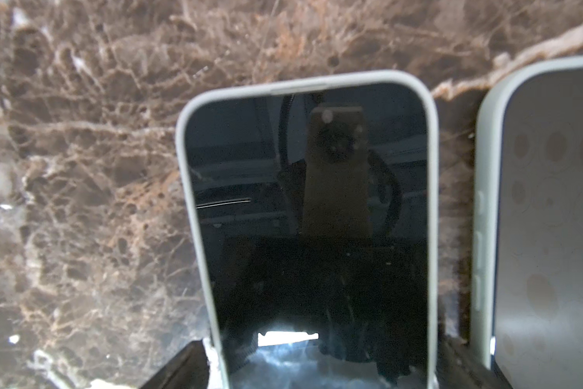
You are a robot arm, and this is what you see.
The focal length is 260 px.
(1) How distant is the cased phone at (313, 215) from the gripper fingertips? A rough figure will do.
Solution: About 5 cm.
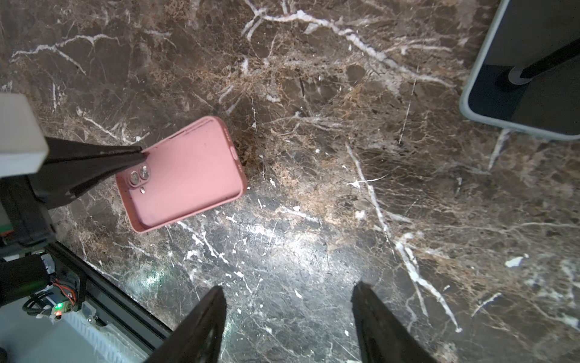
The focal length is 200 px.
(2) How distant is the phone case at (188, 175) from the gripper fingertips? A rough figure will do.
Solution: About 16 cm.
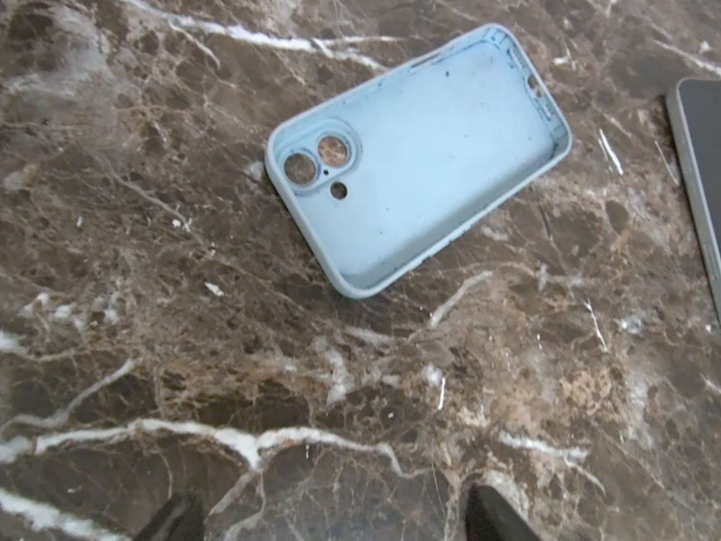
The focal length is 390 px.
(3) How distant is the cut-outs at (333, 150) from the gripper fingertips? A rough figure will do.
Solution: About 14 cm.
